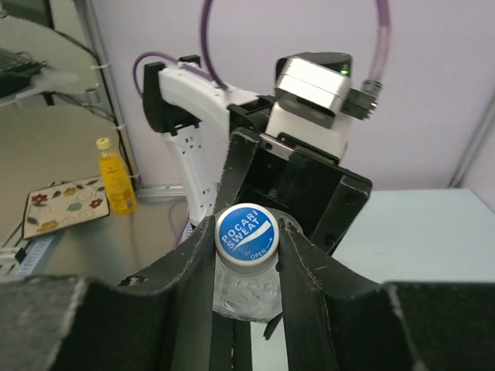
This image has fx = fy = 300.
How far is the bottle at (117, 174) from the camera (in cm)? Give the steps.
Real size ≈ 6.1 cm
Opposite edges: (103, 179), (126, 172)
Apparent size = √((126 − 103)² + (179 − 172)²) = 24 px
Distance = focal length × real size ÷ apparent size = 300 × 6.1 ÷ 24 = 76.2 cm
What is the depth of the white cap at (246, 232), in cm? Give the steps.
Real size ≈ 3.0 cm
Opposite edges: (246, 203), (246, 272)
Apparent size = 272 − 203 = 69 px
Distance = focal length × real size ÷ apparent size = 300 × 3.0 ÷ 69 = 13.0 cm
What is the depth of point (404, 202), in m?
0.89
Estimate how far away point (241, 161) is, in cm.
22.5
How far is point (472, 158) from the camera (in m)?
0.92
